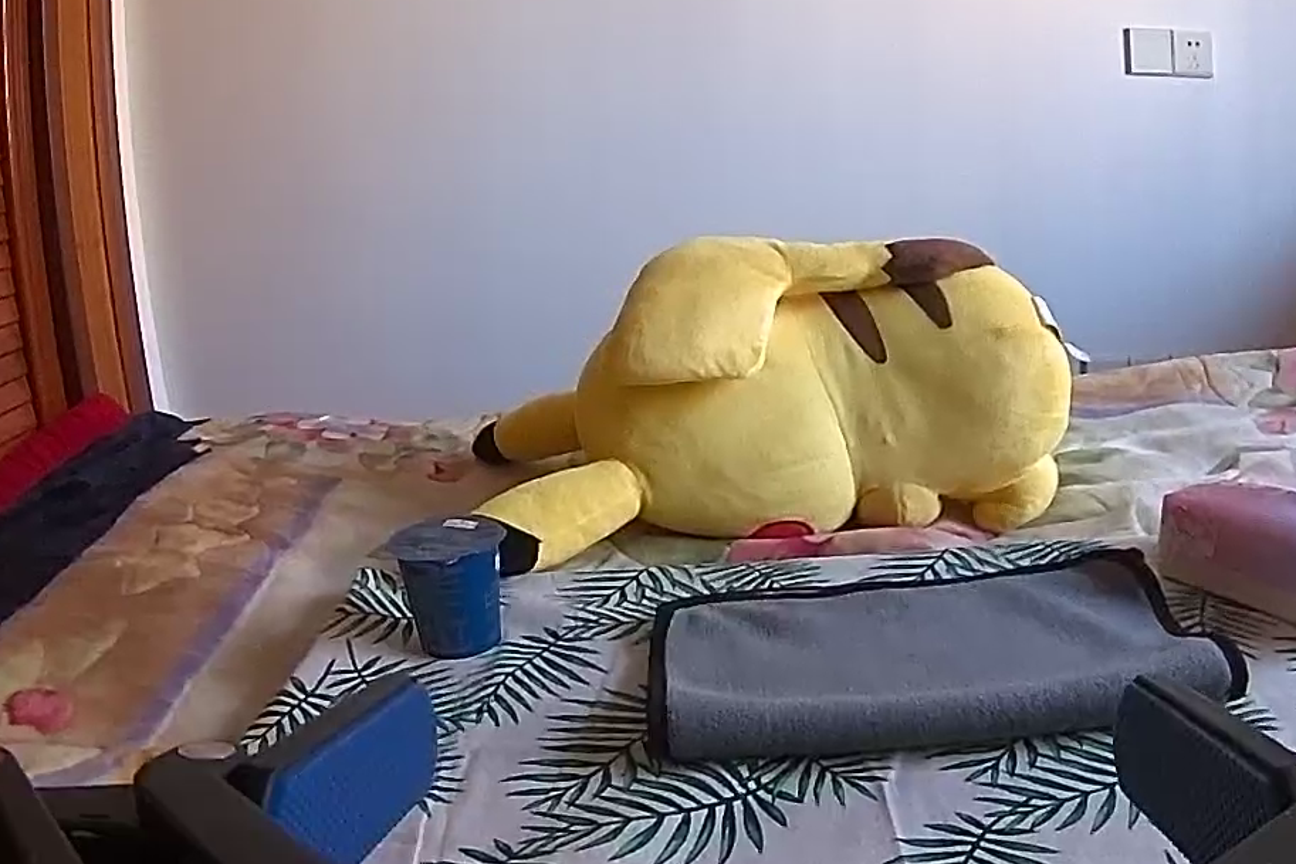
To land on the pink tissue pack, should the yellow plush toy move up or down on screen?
down

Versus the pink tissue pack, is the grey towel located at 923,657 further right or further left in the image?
left

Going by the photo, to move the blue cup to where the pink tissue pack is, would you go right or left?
right

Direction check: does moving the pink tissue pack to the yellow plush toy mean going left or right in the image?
left

